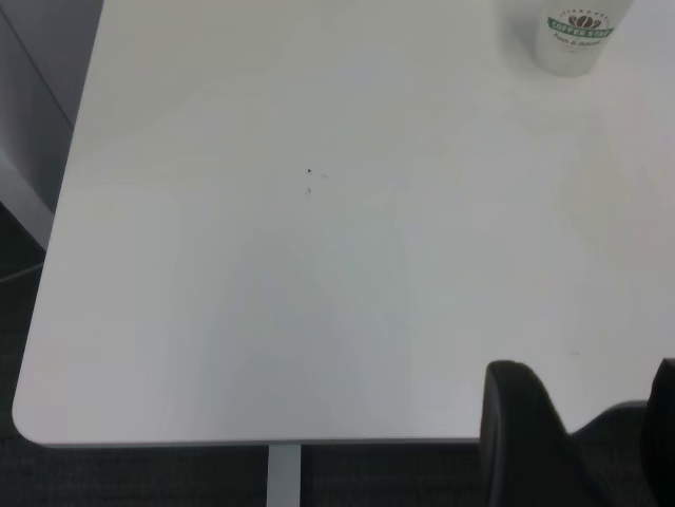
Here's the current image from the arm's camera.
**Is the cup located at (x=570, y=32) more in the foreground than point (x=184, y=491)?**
Yep.

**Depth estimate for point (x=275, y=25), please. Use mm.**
Approx. 659 millimetres.

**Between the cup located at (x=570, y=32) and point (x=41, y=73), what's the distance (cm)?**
Approx. 80.3 centimetres.

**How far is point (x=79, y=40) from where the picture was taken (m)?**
Approx. 1.083 metres.

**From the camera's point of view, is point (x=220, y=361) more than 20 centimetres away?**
Yep.

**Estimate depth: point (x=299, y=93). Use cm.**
Approx. 61.8 centimetres.

